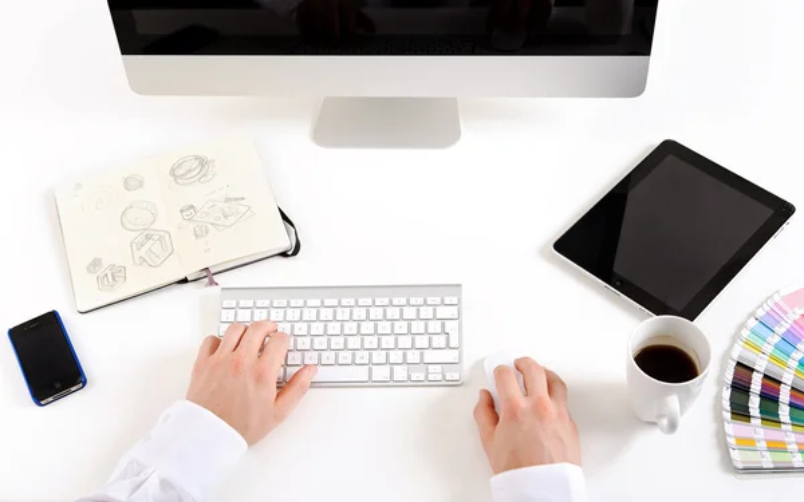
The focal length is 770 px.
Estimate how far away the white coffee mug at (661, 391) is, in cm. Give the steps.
Edge pixels: (668, 315), (668, 434)
Actual size across the line of sight ~ 11.2 cm
Apparent size = 434 - 315 = 119 px
Distance = focal length * actual size / apparent size = 770 * 11.2 / 119 = 72.5 cm
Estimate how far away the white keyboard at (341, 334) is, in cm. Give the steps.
Edge pixels: (219, 331), (461, 331)
Actual size across the line of sight ~ 26.4 cm
Apparent size = 461 - 219 = 242 px
Distance = focal length * actual size / apparent size = 770 * 26.4 / 242 = 84.0 cm
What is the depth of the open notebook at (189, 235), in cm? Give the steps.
Edge pixels: (64, 253), (272, 190)
Actual size across the line of sight ~ 26.1 cm
Apparent size = sqrt((272 - 64)**2 + (253 - 190)**2) = 217 px
Distance = focal length * actual size / apparent size = 770 * 26.1 / 217 = 92.6 cm
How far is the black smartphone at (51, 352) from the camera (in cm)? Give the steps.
Edge pixels: (29, 319), (63, 397)
Actual size across the line of sight ~ 9.3 cm
Apparent size = sqrt((63 - 29)**2 + (397 - 319)**2) = 85 px
Distance = focal length * actual size / apparent size = 770 * 9.3 / 85 = 84.2 cm
